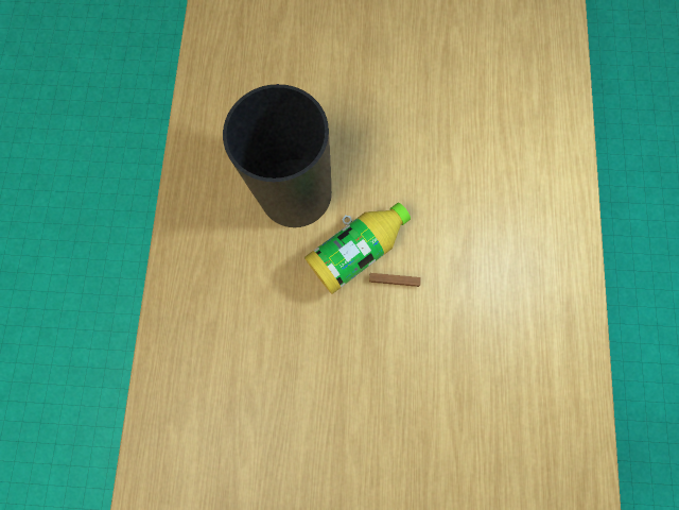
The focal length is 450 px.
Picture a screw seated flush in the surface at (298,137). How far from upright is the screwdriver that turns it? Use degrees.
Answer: 89
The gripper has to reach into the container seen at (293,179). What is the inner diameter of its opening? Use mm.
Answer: 107
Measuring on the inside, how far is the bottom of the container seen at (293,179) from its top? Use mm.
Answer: 182
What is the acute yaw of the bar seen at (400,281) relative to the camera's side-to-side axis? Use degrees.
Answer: 6
